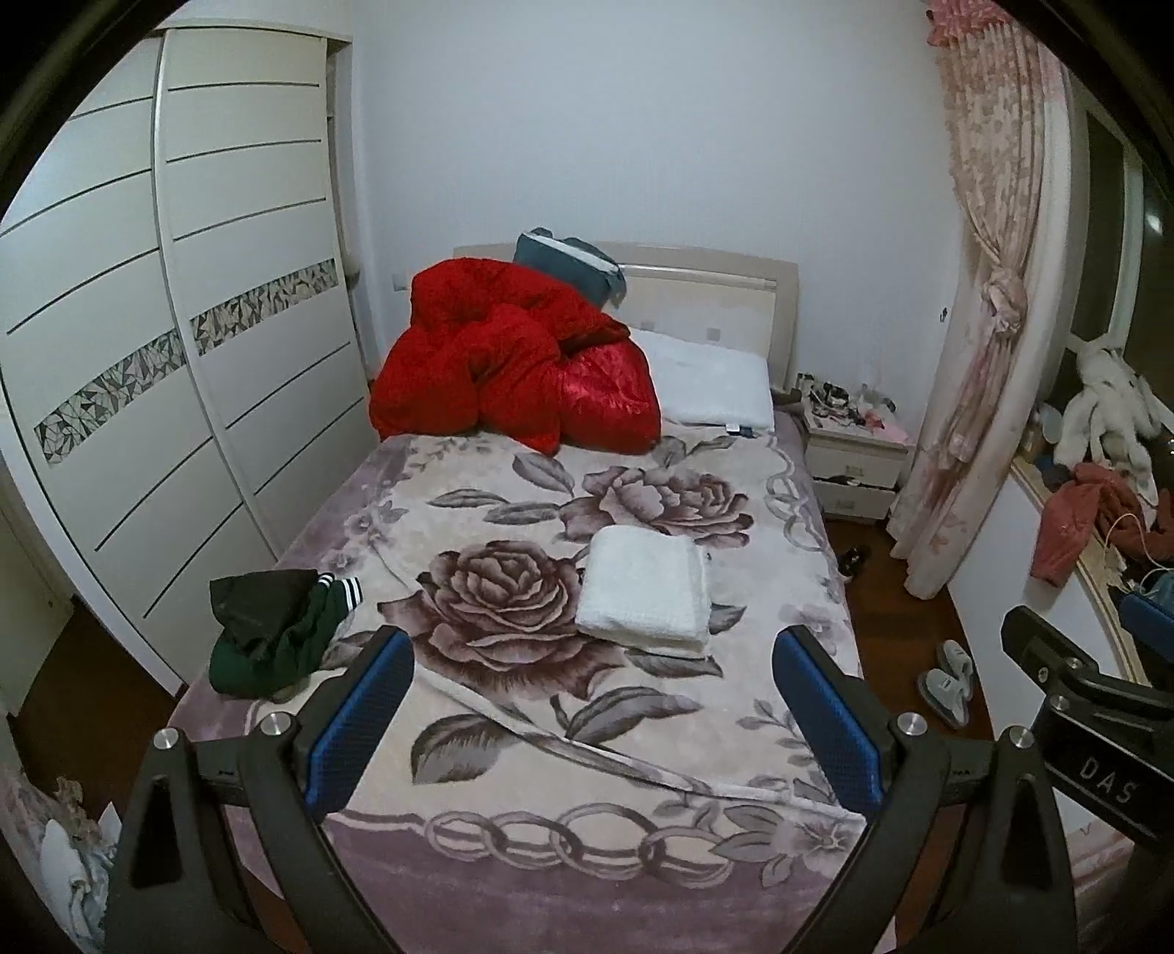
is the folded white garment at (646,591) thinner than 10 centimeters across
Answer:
nope
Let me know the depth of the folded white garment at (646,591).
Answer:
roughly 91 centimeters
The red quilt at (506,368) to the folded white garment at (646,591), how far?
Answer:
roughly 87 centimeters
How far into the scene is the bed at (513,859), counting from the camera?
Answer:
roughly 52 centimeters
